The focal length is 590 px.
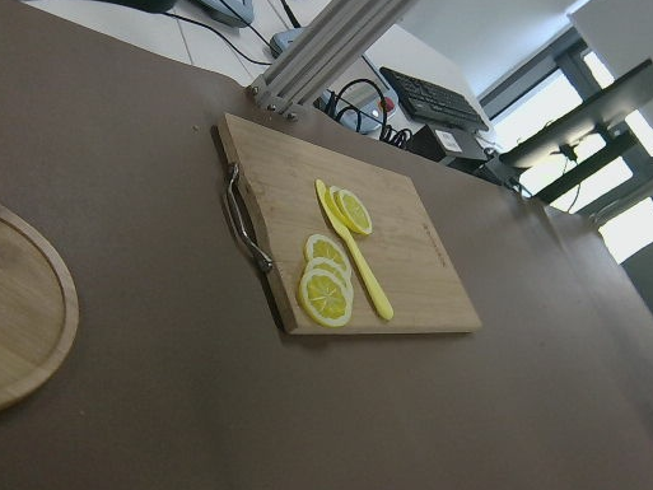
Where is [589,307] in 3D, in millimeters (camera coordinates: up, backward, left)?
(-123, -1141, -519)

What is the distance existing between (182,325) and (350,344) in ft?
0.593

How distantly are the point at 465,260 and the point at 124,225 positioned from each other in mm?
535

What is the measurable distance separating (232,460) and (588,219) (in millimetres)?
1410

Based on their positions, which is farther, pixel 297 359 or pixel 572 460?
pixel 572 460

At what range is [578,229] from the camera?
1419 mm

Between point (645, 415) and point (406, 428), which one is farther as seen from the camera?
point (645, 415)

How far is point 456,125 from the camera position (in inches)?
57.69

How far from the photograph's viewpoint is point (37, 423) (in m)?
0.329

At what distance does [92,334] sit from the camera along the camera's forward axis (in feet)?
1.253

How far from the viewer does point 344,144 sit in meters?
0.766

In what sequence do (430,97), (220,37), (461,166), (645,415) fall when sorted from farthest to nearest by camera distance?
(430,97), (461,166), (645,415), (220,37)

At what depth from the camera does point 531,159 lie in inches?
50.26

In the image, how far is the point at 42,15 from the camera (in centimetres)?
51.5

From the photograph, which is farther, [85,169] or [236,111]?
[236,111]

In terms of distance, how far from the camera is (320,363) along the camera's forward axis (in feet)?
1.686

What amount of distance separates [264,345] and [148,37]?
50.2 cm

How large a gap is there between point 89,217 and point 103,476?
0.184 meters

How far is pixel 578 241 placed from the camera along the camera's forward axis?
135.7 centimetres

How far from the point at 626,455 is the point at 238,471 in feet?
2.341

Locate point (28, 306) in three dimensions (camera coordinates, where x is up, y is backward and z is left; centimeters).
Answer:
(-3.6, -35.4, 17.4)

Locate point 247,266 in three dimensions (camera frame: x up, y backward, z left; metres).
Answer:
(-0.019, -0.518, 0.068)

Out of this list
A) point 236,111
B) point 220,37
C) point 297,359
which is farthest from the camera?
point 220,37
